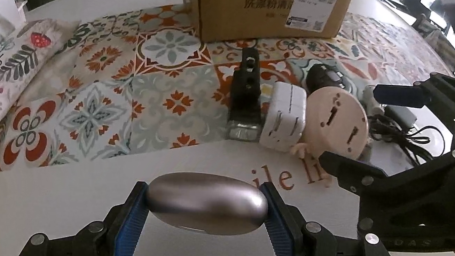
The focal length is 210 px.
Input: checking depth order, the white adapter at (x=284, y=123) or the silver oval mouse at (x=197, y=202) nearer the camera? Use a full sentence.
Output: Of the white adapter at (x=284, y=123) and the silver oval mouse at (x=197, y=202), the camera is closer to the silver oval mouse.
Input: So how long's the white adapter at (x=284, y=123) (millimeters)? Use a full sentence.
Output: Along its longest axis, the white adapter at (x=284, y=123) measures 54 mm.
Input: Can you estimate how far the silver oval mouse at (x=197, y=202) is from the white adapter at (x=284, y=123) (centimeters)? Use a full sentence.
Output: The vector from the white adapter at (x=284, y=123) to the silver oval mouse at (x=197, y=202) has a length of 9.1 cm.
